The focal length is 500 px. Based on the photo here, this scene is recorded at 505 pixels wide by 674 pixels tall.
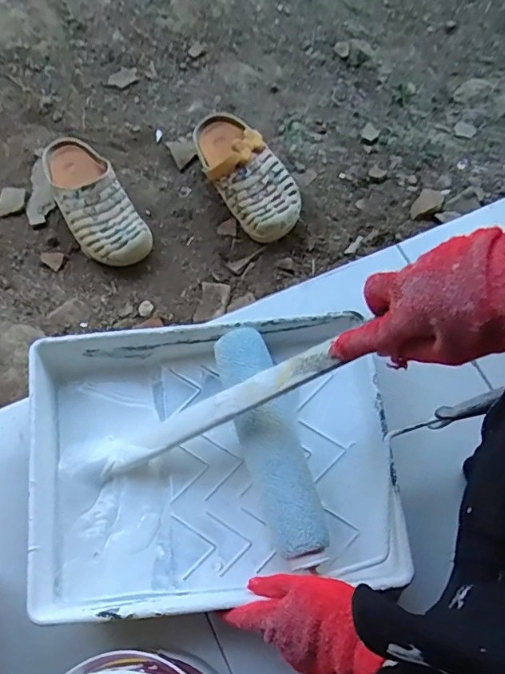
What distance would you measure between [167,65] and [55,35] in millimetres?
197

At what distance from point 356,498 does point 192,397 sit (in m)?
0.206

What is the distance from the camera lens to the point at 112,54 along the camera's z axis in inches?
39.38

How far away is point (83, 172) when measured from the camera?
83.7cm

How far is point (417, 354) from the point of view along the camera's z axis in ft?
1.242

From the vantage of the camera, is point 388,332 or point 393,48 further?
point 393,48

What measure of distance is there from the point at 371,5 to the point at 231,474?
939 millimetres

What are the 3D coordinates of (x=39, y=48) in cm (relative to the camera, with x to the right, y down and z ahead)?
(-36.9, -46.4, 97.9)

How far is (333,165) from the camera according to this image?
0.895 metres

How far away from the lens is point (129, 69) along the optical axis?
984mm

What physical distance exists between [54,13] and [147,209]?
0.419 m

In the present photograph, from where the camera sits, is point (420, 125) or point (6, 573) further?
point (420, 125)

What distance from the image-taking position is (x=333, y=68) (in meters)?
0.992

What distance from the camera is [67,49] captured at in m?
0.990

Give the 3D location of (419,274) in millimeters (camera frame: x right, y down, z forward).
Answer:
(111, -34, 358)

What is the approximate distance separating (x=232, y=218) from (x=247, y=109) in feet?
0.753

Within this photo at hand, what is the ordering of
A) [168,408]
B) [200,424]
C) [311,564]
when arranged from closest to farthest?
[311,564]
[200,424]
[168,408]

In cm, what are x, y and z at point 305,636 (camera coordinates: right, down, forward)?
(4.3, 24.4, 35.9)

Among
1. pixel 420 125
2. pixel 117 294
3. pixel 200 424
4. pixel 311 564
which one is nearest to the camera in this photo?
pixel 311 564

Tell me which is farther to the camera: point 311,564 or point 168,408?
point 168,408

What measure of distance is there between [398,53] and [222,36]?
0.306 metres

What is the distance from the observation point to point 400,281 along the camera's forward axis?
0.370 metres

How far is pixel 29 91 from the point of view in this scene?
3.090ft
